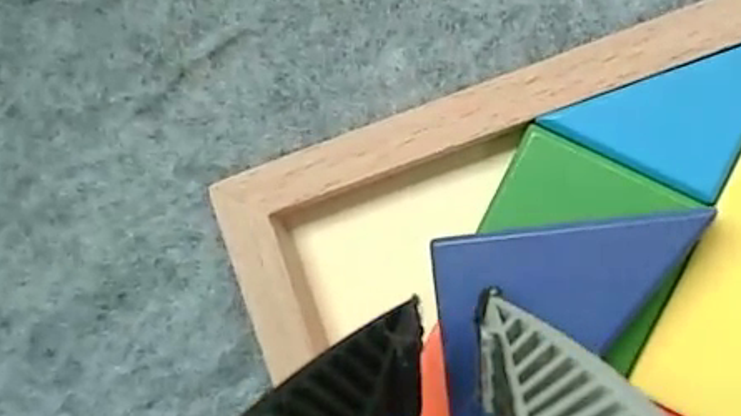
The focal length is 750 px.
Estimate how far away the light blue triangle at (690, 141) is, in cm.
13.1
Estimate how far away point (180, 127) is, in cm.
15.3
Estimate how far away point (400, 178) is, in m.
0.146
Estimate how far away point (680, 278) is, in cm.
13.1
